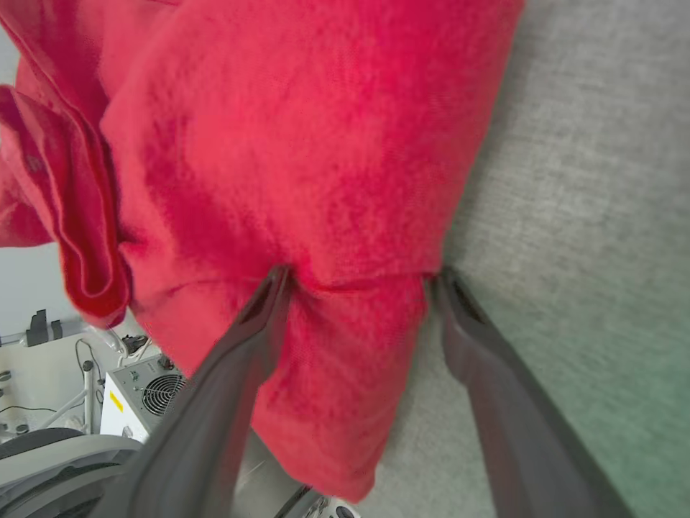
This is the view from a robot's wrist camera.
How far does the point at x=535, y=175 lie from the point of view of this shot (cm)? Answer in a sentence. Answer: It's about 7.6 centimeters away.
How far does the point at x=256, y=337 lie from the point of view of this shot (cm)? Answer in a sentence. Answer: It's about 8.1 centimeters away.
How far does the point at x=680, y=309 lie from the point of view of this shot (cm)? Answer in a sentence. Answer: It's about 6.6 centimeters away.
How far does the point at x=612, y=61 lie from the point of view of this shot (cm)? Answer in a sentence. Answer: It's about 6.4 centimeters away.
How far does the point at x=69, y=171 lie from the point of view of this shot (cm)? Answer in a sentence. Answer: It's about 16.5 centimeters away.
